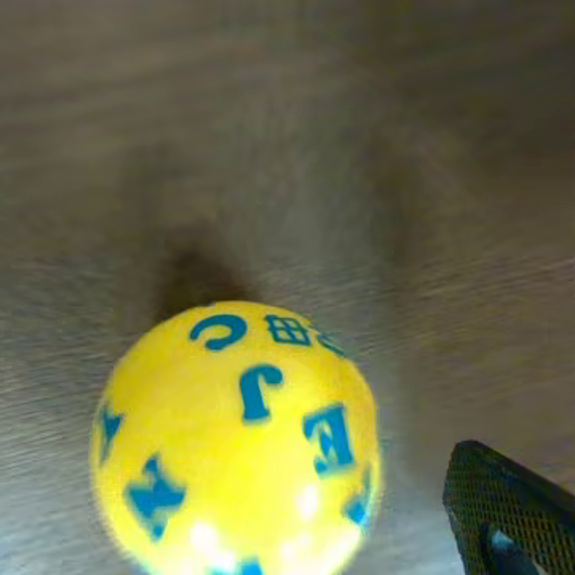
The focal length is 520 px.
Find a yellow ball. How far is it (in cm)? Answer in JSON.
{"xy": [238, 462], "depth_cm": 9.0}
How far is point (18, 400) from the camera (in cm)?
15.1
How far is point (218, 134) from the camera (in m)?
0.14
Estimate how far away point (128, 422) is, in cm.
9.6
